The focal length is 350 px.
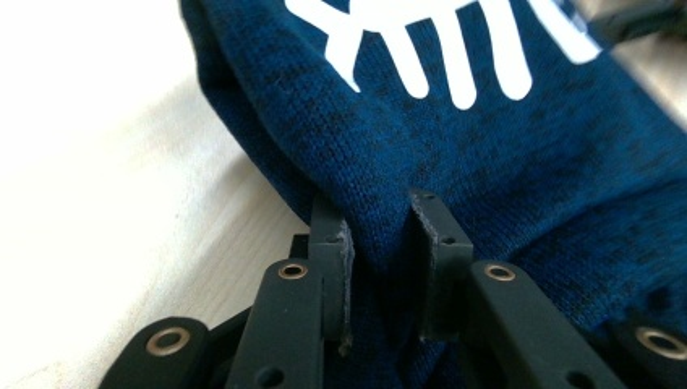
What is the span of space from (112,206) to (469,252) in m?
0.112

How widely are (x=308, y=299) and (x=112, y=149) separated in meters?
0.101

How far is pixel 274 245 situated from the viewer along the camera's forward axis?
127 millimetres

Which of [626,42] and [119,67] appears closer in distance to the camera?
[119,67]

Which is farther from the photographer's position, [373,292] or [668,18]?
[668,18]

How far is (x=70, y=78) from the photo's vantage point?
12.6 centimetres

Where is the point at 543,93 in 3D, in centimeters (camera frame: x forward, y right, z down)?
(14.6, 8.4, -4.3)

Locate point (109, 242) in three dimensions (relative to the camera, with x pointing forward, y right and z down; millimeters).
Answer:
(113, -76, 15)

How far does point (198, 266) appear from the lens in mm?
118

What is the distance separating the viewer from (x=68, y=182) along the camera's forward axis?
4.54 inches

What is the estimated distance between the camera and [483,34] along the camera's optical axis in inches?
5.55

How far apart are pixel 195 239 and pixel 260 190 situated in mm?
28

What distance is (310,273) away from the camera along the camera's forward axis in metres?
0.071

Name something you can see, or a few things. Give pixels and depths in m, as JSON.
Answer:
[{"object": "blue cloth", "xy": [501, 162], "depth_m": 0.135}]

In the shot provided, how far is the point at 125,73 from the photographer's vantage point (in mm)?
132

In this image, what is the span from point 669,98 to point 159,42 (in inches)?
11.69

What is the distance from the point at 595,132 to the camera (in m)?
0.147

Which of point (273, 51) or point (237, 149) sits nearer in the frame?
point (273, 51)
